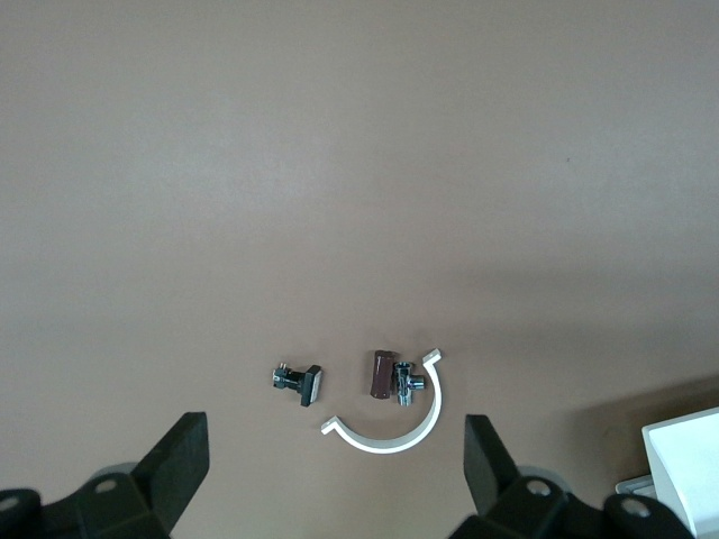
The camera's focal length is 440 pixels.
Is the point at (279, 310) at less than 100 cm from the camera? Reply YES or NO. YES.
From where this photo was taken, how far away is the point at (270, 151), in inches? Looks like 22.8 in.
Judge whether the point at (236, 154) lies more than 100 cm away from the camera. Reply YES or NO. NO.
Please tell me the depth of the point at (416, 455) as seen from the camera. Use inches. Roughly 24.8 in.
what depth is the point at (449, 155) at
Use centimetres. Close to 57.2 cm.
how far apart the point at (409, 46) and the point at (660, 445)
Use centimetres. Close to 58.1 cm.
